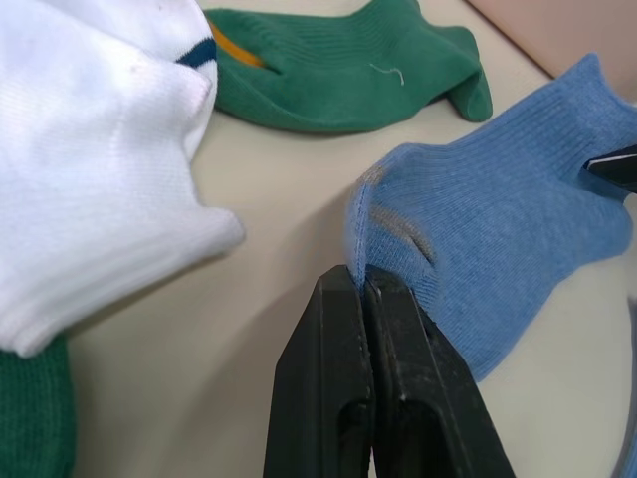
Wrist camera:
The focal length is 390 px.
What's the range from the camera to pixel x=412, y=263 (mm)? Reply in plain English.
Roughly 109 mm from the viewpoint.
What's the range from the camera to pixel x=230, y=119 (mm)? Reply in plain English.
Roughly 149 mm from the viewpoint.
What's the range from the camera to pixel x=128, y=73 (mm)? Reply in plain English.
Roughly 124 mm from the viewpoint.
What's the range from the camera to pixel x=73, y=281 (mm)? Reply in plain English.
Roughly 89 mm from the viewpoint.
